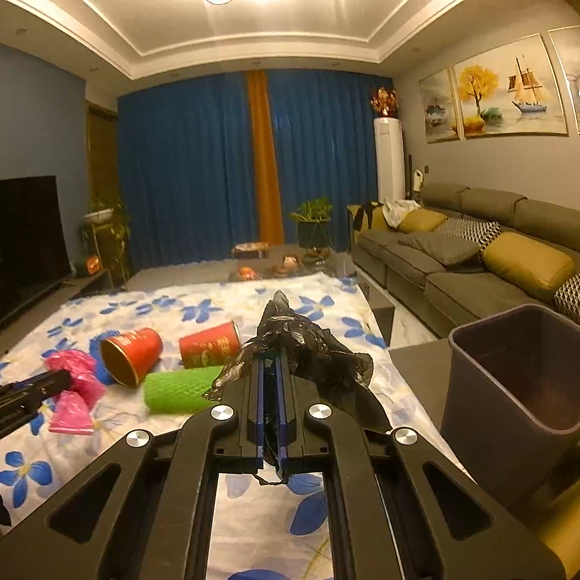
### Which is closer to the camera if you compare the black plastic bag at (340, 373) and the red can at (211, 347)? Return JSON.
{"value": "black plastic bag"}

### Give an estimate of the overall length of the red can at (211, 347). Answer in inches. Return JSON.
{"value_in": 3.3}

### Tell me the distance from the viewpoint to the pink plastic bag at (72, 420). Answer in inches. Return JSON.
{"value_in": 6.3}

